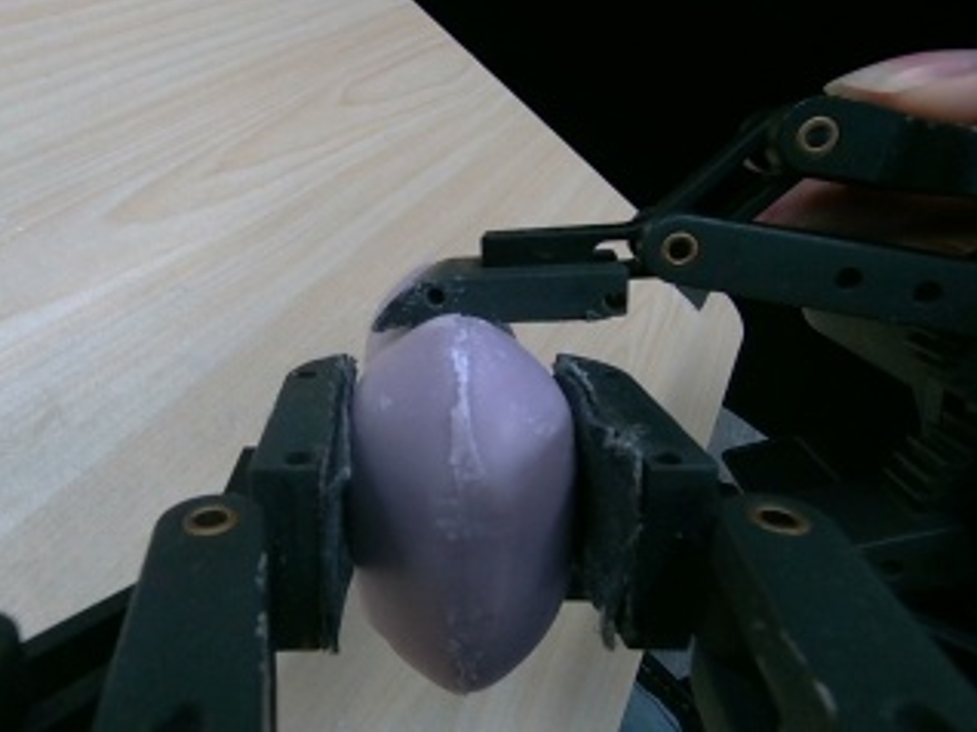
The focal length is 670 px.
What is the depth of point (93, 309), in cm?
22.1
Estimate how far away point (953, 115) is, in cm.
9.3
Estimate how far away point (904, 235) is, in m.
0.11
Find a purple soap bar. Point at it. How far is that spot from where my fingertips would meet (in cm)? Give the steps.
Where the fingertips would meet: at (456, 407), depth ~ 11.4 cm
Purple soap bar: at (465, 447), depth ~ 7.5 cm
Ahead = object depth - fingertip depth = 7.5 - 11.4 = -3.9 cm
Right of the fingertips ~ -0.2 cm
Down from the fingertips ~ 0.2 cm
Straight-line distance = sqrt(ahead**2 + right**2 + down**2) = sqrt((-3.9)**2 + (-0.2)**2 + 0.2**2) = 3.9 cm
